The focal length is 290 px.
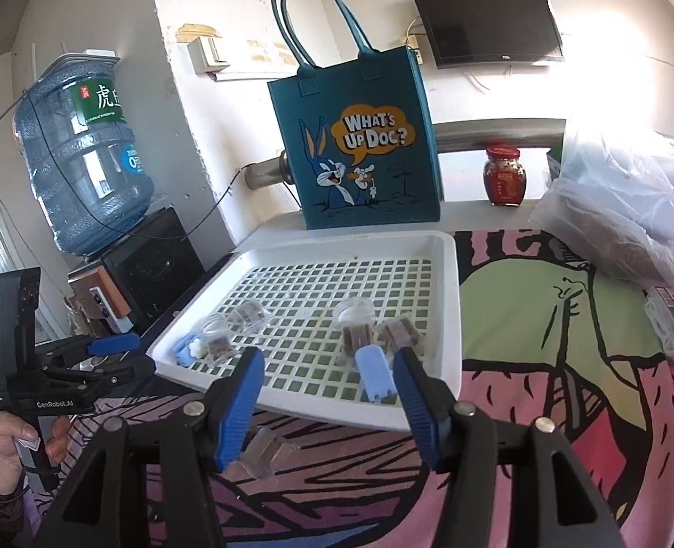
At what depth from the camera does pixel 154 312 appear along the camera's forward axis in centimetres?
47.3

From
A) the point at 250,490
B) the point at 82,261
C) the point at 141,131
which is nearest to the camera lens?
the point at 250,490

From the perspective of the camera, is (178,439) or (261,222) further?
(261,222)

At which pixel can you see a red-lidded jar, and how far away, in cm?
(504, 176), 41.6 cm

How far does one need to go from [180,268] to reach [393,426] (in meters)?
0.556

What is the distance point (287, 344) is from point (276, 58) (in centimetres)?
91.0

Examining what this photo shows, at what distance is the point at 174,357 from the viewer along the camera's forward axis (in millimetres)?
291

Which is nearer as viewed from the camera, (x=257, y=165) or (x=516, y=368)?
(x=516, y=368)

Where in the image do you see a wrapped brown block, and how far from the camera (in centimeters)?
(356, 336), 23.1 centimeters

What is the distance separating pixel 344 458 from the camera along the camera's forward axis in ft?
0.569

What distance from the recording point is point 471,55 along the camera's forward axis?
990 mm

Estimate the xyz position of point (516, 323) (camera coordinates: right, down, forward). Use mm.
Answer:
(168, 46, 230)

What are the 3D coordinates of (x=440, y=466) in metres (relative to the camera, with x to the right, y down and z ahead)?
(0.029, 0.053, 0.063)

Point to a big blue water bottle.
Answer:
(81,162)

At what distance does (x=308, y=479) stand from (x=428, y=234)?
0.962 feet

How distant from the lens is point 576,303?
0.213 meters

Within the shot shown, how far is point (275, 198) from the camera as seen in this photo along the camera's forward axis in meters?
0.749

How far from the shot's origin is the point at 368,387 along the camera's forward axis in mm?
187

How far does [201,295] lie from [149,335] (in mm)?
120

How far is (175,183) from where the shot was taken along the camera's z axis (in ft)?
1.834
